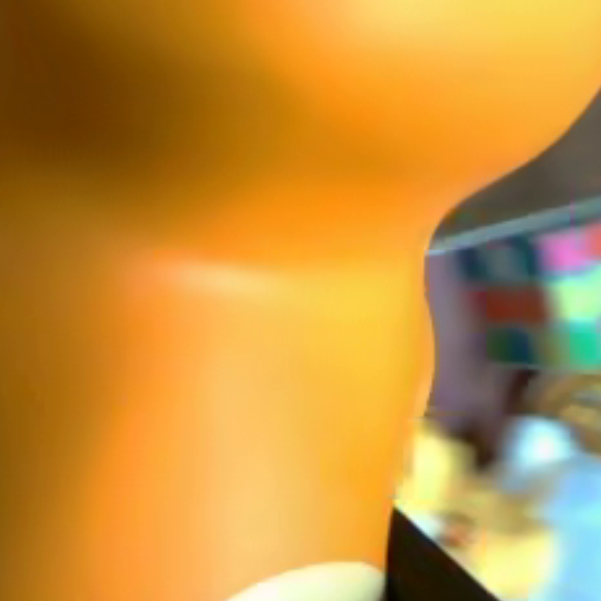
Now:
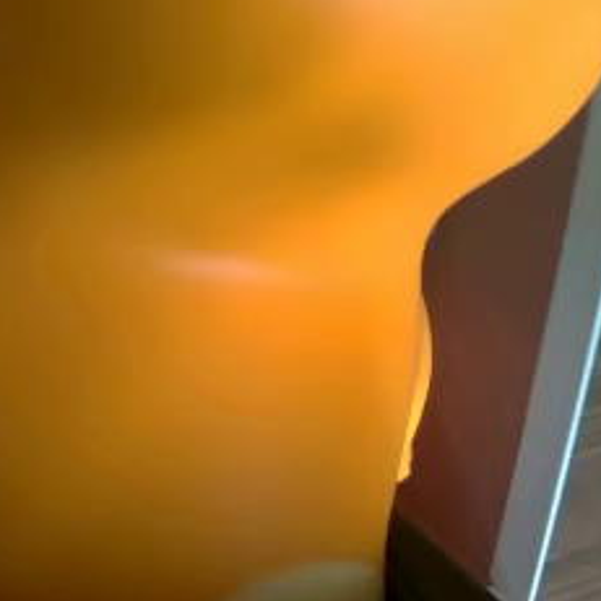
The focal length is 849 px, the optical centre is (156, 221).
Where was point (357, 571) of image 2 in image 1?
on the gripper
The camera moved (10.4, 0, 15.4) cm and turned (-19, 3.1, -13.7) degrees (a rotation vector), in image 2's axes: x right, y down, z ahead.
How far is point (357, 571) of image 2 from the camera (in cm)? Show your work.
In image 1: it moves with the camera, so can't triangulate
Estimated depth ≈ 7.4 cm
